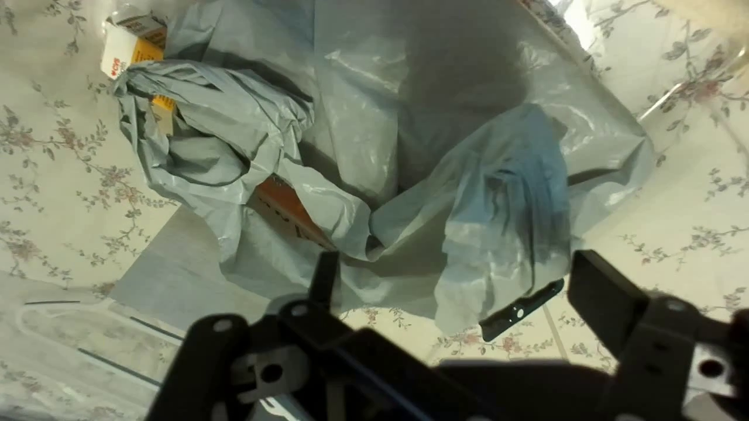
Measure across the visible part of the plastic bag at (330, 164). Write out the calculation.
True span ≈ 33.4 cm
Edge pixels: (141, 164), (651, 166)
Span in pixels = √((651 − 141)² + (166 − 164)²) = 510 px
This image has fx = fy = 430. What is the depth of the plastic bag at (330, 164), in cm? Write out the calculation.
Depth = focal length × true span ÷ span in pixels = 430 × 33.4 ÷ 510 = 28.2 cm
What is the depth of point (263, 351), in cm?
11.0
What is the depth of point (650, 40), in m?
0.33
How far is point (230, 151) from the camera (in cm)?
29.6
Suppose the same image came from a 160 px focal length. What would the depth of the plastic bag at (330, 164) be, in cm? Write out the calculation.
Depth = focal length × true span ÷ span in pixels = 160 × 33.4 ÷ 510 = 10.5 cm
